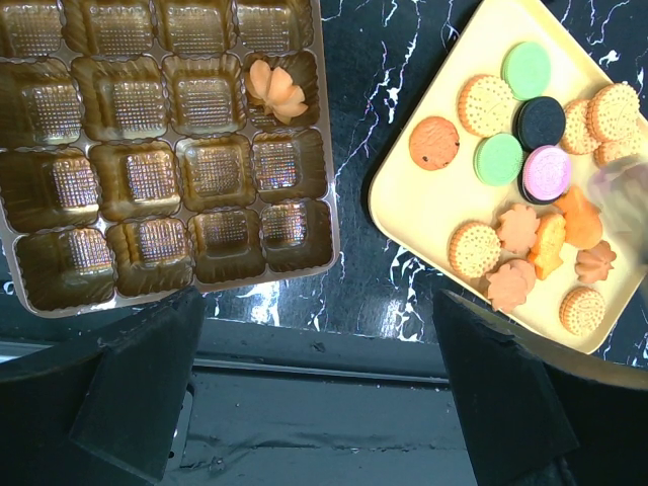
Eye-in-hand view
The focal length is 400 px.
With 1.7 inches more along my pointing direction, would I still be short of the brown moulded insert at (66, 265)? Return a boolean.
true
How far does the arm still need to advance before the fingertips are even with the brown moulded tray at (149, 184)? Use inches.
roughly 4.5 inches
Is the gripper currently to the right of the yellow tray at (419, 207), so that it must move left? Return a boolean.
false
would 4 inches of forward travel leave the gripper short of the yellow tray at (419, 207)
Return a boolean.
true
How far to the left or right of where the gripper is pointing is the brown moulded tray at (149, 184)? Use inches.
left: 4.5 inches
